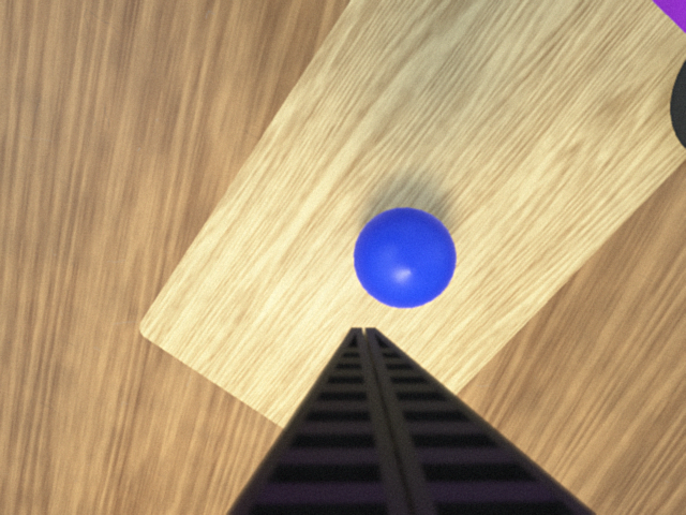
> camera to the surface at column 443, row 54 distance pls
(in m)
Close to 0.191 metres.
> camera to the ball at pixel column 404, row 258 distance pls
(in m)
Close to 0.156 metres.
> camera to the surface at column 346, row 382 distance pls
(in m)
Close to 0.067 metres.
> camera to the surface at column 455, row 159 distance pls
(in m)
Close to 0.204 metres.
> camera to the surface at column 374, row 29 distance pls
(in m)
Close to 0.189 metres.
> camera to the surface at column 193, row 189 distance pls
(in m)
Close to 0.214 metres.
